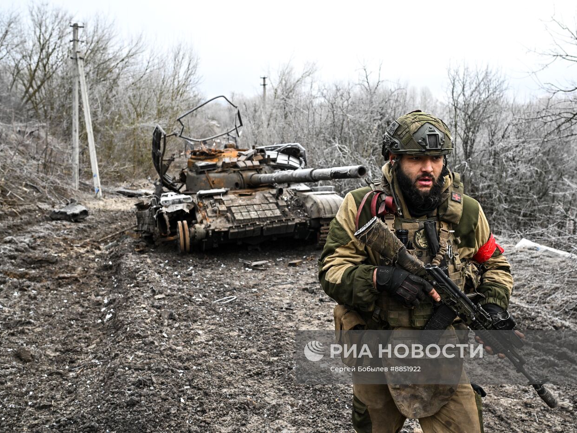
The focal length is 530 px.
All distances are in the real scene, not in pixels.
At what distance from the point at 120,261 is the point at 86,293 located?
115 centimetres

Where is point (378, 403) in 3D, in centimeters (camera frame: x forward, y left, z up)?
(251, -43, -89)

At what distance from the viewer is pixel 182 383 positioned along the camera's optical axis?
4.27 meters

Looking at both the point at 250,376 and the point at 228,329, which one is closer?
the point at 250,376

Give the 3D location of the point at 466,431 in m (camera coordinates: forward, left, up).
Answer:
(2.30, -0.77, -0.93)

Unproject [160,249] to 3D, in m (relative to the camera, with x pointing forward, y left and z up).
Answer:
(9.15, 2.20, -0.57)

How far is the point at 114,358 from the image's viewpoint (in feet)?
15.5

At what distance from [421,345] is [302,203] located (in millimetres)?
6649

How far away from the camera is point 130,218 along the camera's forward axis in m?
13.3

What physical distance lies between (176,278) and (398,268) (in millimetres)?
5562

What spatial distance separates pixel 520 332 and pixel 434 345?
39 centimetres

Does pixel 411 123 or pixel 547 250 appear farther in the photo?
pixel 547 250

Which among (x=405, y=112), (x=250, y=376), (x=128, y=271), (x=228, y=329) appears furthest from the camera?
(x=405, y=112)

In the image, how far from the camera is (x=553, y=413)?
3.75m

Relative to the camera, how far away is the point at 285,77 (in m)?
26.3

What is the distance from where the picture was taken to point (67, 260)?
8.79 m

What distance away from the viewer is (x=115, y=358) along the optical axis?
15.4 feet

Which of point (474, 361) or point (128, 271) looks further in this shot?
point (128, 271)

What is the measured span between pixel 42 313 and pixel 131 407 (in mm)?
3032

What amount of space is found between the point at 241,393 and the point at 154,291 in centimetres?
286

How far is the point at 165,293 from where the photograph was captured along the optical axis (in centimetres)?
665

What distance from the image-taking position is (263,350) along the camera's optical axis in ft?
16.5

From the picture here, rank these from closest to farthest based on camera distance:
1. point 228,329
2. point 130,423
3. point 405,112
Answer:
point 130,423 → point 228,329 → point 405,112
